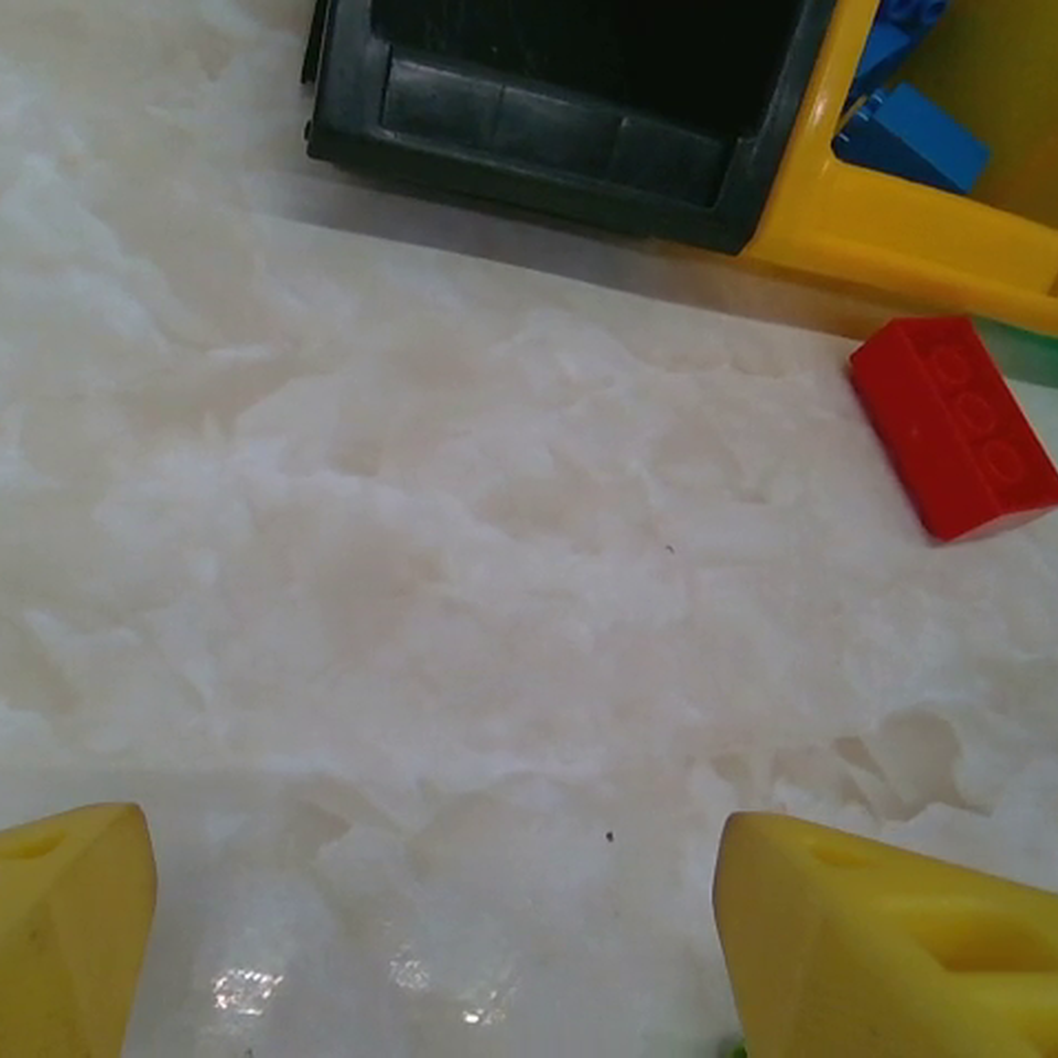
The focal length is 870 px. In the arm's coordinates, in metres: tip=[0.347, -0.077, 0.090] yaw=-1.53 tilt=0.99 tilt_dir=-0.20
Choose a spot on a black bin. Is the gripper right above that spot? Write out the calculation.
Black bin: pixel (587, 111)
Where the gripper would land: (294, 911)
Gap right in the image ~ 0.048 m
Gap up in the image ~ 0.180 m
Image right, in the arm's axes = (cos(yaw), sin(yaw)) = (cos(-1.53), sin(-1.53)) = (0.041, -0.999)
Image up, in the arm's axes = (-sin(yaw), cos(yaw)) = (0.999, 0.041)
Move = gap right * image right + gap up * image up = 0.048 * (0.041, -0.999) + 0.180 * (0.999, 0.041) = (0.182, -0.041) m
New position = tip + move = (0.347, -0.077) + (0.182, -0.041) = (0.529, -0.118) m
Length of the move = sqrt(0.182**2 + (-0.041)**2) = 0.187 m
Lined up (within 0.02 m)? 0.187 >= 0.02, so no
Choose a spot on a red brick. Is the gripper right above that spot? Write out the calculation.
Red brick: pixel (957, 426)
Where the gripper would land: (294, 911)
Gap right in the image ~ 0.169 m
Gap up in the image ~ 0.126 m
Image right, in the arm's axes = (cos(yaw), sin(yaw)) = (cos(-1.53), sin(-1.53)) = (0.041, -0.999)
Image up, in the arm's axes = (-sin(yaw), cos(yaw)) = (0.999, 0.041)
Move = gap right * image right + gap up * image up = 0.169 * (0.041, -0.999) + 0.126 * (0.999, 0.041) = (0.133, -0.164) m
New position = tip + move = (0.347, -0.077) + (0.133, -0.164) = (0.480, -0.241) m
Length of the move = sqrt(0.133**2 + (-0.164)**2) = 0.211 m
Lined up (within 0.02 m)? 0.211 >= 0.02, so no
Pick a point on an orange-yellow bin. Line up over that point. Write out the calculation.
Orange-yellow bin: pixel (995, 221)
Where the gripper would land: (294, 911)
Gap right in the image ~ 0.181 m
Gap up in the image ~ 0.187 m
Image right, in the arm's axes = (cos(yaw), sin(yaw)) = (cos(-1.53), sin(-1.53)) = (0.041, -0.999)
Image up, in the arm's axes = (-sin(yaw), cos(yaw)) = (0.999, 0.041)
Move = gap right * image right + gap up * image up = 0.181 * (0.041, -0.999) + 0.187 * (0.999, 0.041) = (0.194, -0.173) m
New position = tip + move = (0.347, -0.077) + (0.194, -0.173) = (0.541, -0.250) m
Length of the move = sqrt(0.194**2 + (-0.173)**2) = 0.260 m
Already lined up (within 0.02 m)? 0.260 >= 0.02, so no
